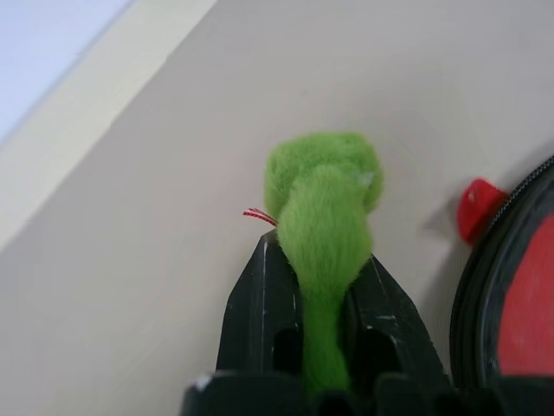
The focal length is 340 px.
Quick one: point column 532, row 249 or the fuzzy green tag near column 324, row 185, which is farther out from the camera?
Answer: point column 532, row 249
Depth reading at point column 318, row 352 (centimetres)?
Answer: 6.7
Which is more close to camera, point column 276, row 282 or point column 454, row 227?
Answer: point column 276, row 282
